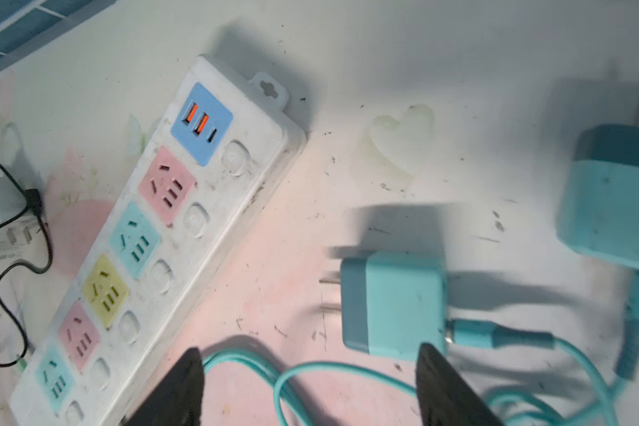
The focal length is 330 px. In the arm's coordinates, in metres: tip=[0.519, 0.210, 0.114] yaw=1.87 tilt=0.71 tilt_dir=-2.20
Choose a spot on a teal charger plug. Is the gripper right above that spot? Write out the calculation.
Teal charger plug: pixel (392, 286)
Going straight down, the gripper lands at: (365, 303)
Offset right in the picture ~ 0.012 m
Offset up in the picture ~ 0.009 m
Picture right, in the arm's axes = (cos(yaw), sin(yaw)) = (cos(1.87), sin(1.87)) = (-0.295, 0.956)
Picture up, in the arm's axes = (-sin(yaw), cos(yaw)) = (-0.956, -0.295)
Move = offset right * picture right + offset up * picture up = 0.012 * (-0.295, 0.956) + 0.009 * (-0.956, -0.295) = (-0.012, 0.009) m
New position = tip + move = (0.519, 0.210) + (-0.012, 0.009) = (0.507, 0.219) m
Distance to move = sqrt((-0.012)**2 + 0.009**2) = 0.015 m
Lined up (within 0.02 m)? 0.015 < 0.02, so yes
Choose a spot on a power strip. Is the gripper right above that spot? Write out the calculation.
Power strip: pixel (224, 148)
Going straight down, the gripper lands at: (365, 303)
Offset right in the picture ~ -0.073 m
Offset up in the picture ~ 0.071 m
Picture right, in the arm's axes = (cos(yaw), sin(yaw)) = (cos(1.87), sin(1.87)) = (-0.295, 0.956)
Picture up, in the arm's axes = (-sin(yaw), cos(yaw)) = (-0.956, -0.295)
Move = offset right * picture right + offset up * picture up = -0.073 * (-0.295, 0.956) + 0.071 * (-0.956, -0.295) = (-0.046, -0.091) m
New position = tip + move = (0.519, 0.210) + (-0.046, -0.091) = (0.473, 0.119) m
Distance to move = sqrt((-0.046)**2 + (-0.091)**2) = 0.102 m
Lined up (within 0.02 m)? 0.102 >= 0.02, so no
